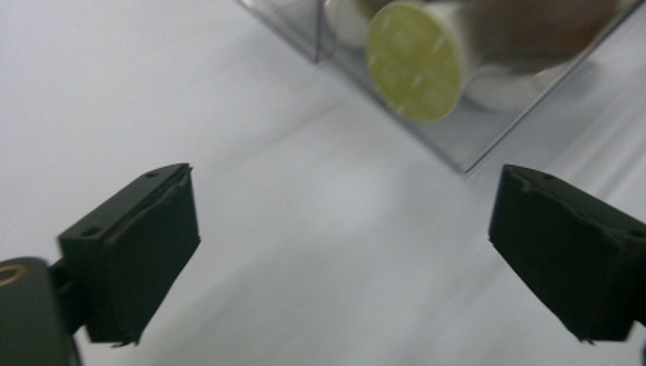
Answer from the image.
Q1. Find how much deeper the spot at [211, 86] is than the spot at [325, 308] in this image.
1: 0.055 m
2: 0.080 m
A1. 1

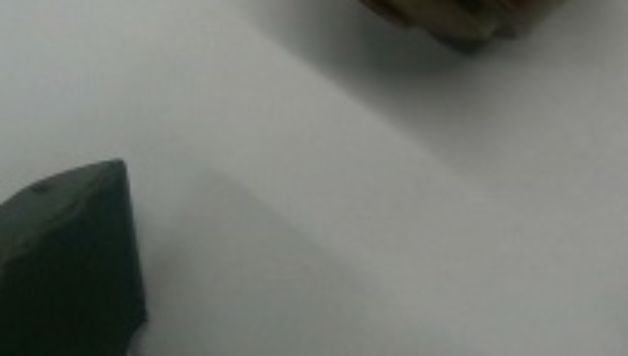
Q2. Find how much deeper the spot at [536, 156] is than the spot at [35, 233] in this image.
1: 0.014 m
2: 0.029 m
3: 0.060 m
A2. 2

